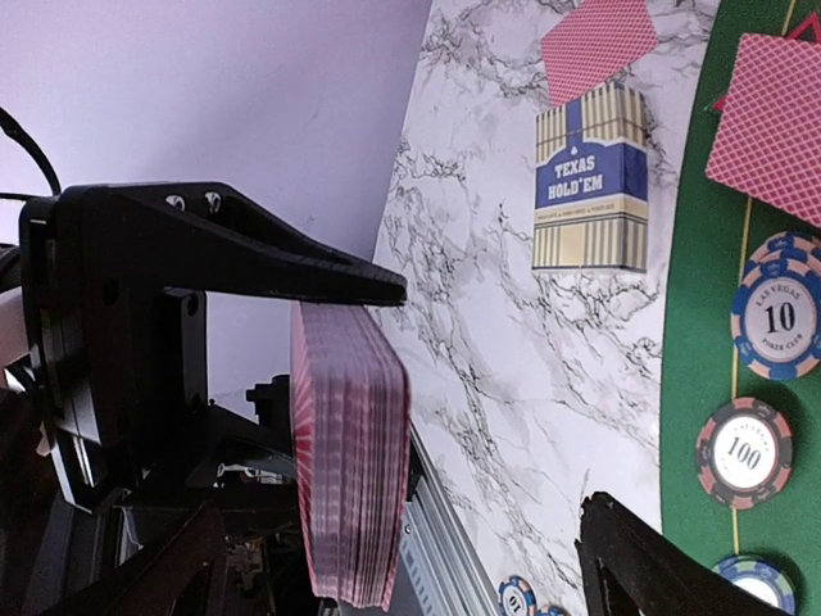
what correction lines the end effector up with the striped blue-and-cream card box @ (592, 140)? horizontal and vertical
Reply in plain English. Answer: 9.2 centimeters right and 7.6 centimeters up, roughly.
Looking at the image, does the stray red-backed card @ (765, 154) sit to the right of the end effector? Answer yes or no. Answer: yes
Forward gap along the tool axis between gripper tips and the stray red-backed card @ (765, 154)? Reply in plain English. Answer: About 6.0 centimeters along the axis.
